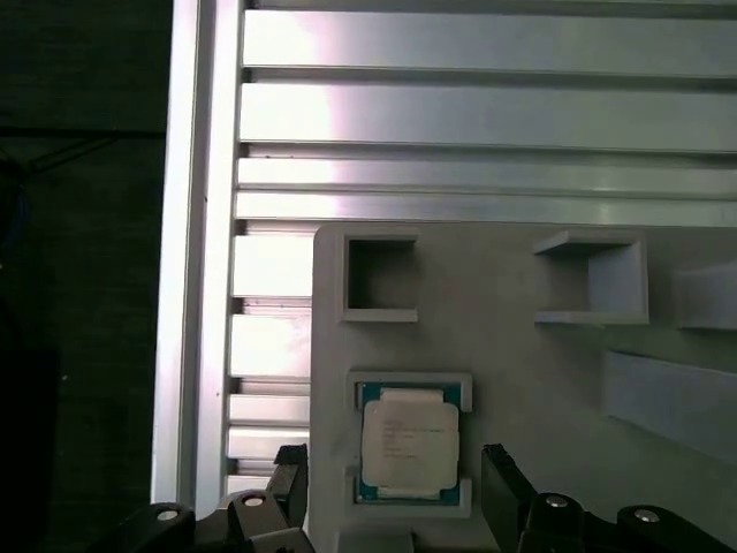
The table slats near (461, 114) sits 23.5 cm from the camera.
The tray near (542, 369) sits 22.1 cm from the camera.
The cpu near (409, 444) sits 20.3 cm from the camera.
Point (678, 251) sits 22.5 cm from the camera.
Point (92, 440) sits 105.0 cm from the camera.
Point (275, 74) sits 23.9 cm from the camera.
